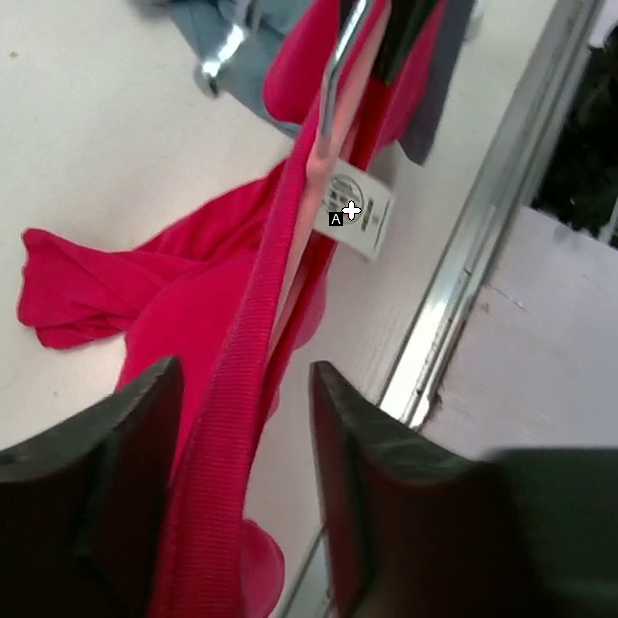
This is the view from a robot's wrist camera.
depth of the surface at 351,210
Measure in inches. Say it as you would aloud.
Six inches

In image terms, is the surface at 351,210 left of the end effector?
No

